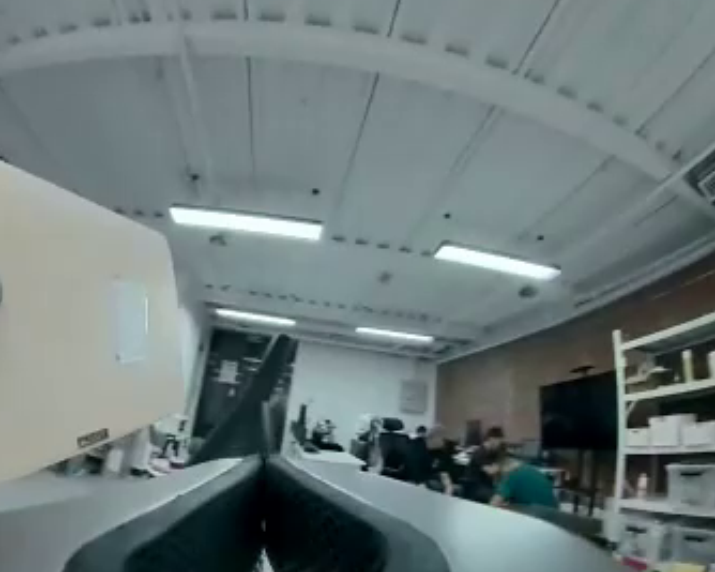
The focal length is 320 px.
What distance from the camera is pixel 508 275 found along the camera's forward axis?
12.974ft

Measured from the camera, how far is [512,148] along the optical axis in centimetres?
225.4

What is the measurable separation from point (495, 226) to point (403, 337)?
2791 mm

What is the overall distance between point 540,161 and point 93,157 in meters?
3.705

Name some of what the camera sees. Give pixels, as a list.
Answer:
- box (26, 326)

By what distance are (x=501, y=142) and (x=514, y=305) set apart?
3123 mm

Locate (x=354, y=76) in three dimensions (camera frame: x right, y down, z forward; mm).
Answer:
(35, -1252, 1782)

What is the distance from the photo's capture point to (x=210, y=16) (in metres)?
1.346

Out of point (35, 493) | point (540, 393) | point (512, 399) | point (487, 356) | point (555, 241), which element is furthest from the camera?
point (487, 356)

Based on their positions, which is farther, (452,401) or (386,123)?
(452,401)

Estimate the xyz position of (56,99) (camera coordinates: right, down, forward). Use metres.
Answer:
(-2.144, -1.489, 1.550)

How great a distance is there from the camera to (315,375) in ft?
17.744

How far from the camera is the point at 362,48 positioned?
1.477 meters

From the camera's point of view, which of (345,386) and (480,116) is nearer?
(480,116)

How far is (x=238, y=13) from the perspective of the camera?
1.365 meters

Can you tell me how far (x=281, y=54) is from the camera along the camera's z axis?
4.692ft

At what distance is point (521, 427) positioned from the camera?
174.80 inches

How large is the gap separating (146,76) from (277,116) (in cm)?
93.0
